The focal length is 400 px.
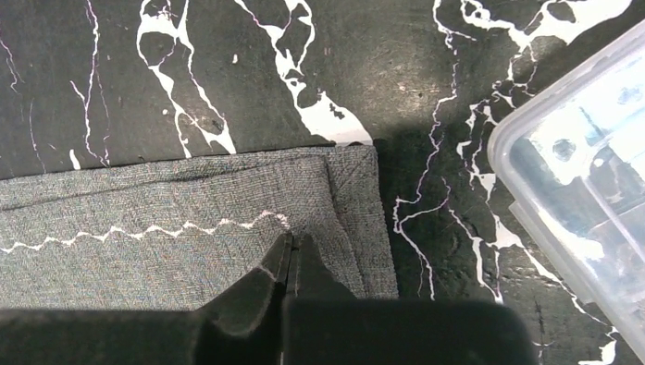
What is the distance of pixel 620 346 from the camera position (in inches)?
5.21

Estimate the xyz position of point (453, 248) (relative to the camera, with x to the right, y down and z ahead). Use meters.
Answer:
(0.046, 0.023, 0.141)

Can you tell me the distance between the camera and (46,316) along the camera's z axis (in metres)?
0.03

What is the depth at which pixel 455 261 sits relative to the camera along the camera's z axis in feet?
0.47

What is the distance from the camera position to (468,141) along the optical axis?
0.13m

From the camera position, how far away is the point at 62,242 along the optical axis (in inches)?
7.75

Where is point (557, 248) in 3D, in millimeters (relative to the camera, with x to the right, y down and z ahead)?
(71, 20, 121)

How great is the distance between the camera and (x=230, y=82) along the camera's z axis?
0.15 m

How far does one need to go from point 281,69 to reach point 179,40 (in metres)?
0.04

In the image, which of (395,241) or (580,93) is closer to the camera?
(580,93)

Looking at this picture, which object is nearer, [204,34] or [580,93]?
[580,93]

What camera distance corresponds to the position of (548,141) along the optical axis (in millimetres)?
118

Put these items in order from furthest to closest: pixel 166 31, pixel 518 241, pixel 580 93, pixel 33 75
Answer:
1. pixel 33 75
2. pixel 166 31
3. pixel 518 241
4. pixel 580 93

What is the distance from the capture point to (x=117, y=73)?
0.543 ft

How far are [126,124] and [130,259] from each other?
0.210 feet

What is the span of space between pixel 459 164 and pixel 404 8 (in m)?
0.05

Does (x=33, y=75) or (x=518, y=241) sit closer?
(x=518, y=241)

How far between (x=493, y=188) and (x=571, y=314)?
0.168ft

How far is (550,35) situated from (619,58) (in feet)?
0.07

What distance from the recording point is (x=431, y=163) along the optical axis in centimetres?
13.7

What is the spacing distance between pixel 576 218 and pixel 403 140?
2.25 inches

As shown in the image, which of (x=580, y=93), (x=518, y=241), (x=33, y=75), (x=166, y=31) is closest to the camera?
(x=580, y=93)

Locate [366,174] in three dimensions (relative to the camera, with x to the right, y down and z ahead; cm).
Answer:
(1.6, -0.3, 14.3)
